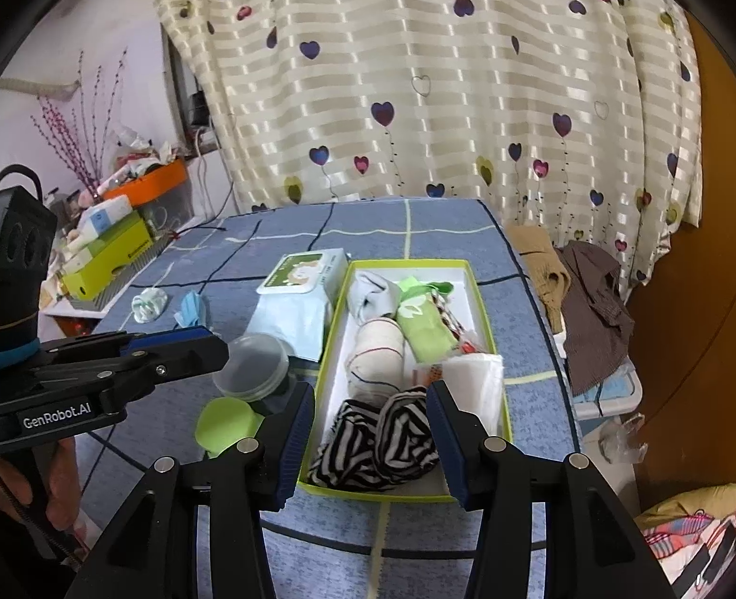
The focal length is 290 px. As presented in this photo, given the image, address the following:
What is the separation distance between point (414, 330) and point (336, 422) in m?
0.117

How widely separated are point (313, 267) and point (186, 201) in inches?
31.09

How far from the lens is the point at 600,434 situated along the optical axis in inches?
28.55

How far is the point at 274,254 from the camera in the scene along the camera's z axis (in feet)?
1.650

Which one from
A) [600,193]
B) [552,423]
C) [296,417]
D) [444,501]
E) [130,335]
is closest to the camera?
[296,417]

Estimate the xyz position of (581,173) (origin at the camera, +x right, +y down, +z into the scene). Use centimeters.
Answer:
(58.7, -35.8, 59.3)

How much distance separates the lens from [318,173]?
64.7 centimetres

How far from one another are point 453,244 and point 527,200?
0.395 metres

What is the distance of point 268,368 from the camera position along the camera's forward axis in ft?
0.751

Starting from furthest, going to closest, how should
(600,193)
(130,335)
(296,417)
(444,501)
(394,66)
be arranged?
(600,193), (394,66), (444,501), (130,335), (296,417)

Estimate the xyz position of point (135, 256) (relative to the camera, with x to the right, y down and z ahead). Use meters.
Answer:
(-0.659, -0.130, 0.628)

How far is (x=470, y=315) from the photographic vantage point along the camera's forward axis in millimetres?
330

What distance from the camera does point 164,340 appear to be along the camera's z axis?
139 mm

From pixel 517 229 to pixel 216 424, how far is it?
685 mm

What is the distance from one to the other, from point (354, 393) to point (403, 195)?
2.054 ft

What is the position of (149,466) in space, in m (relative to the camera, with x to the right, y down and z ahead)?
(-0.229, 0.169, 0.202)

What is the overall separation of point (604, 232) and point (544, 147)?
12.82 inches

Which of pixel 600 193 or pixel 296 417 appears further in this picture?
pixel 600 193

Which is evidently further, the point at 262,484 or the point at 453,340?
the point at 453,340

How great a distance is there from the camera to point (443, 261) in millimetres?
370

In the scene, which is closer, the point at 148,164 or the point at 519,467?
the point at 519,467

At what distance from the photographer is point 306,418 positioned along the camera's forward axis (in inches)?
3.99

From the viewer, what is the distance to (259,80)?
1.762 feet
